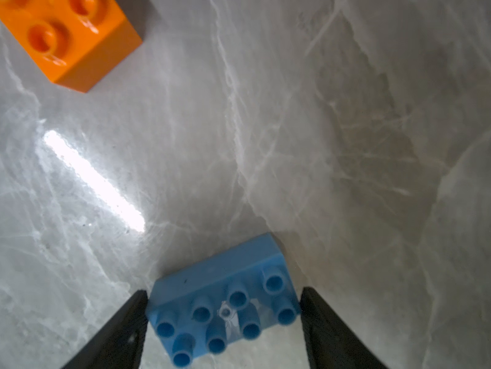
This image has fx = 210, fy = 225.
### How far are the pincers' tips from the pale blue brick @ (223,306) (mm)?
My estimate: 7 millimetres.

